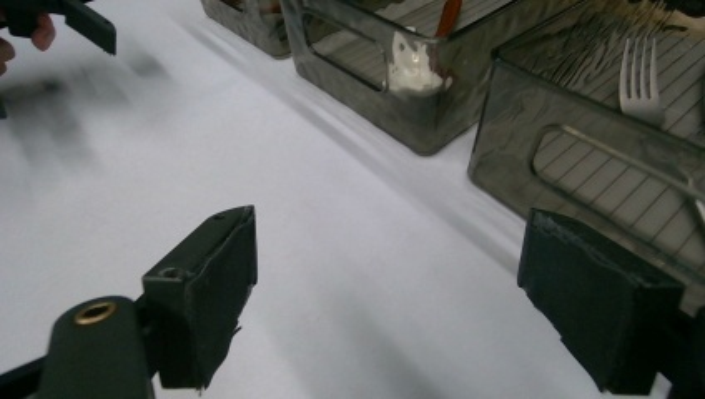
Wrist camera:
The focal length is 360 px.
> farther from camera: the fork near (637,75) than the white spoon near (411,67)?
yes
> Estimate the distance from the camera to point (423,54). Answer in a sentence.
It's roughly 6.9 in from the lens.
> For this image, determine the depth of point (650,187). Answer in a sentence.
It's roughly 7.7 in from the lens.
> Point (148,30) — depth? Tell me briefly.
15.2 in, roughly.
> Between the fork near (637,75) and point (230,75), what's the distance? Tell me briefly.
Approximately 12.4 in.
> How far from the camera would you say point (183,37) is? Tell me briefly.
Depth: 14.5 in.
> Could you estimate how far point (386,354) is from the camera? Answer in a sentence.
It's about 6.1 in away.
> how far away is point (230,75) from the camera in this shot
Tell me briefly.
Around 12.2 in.
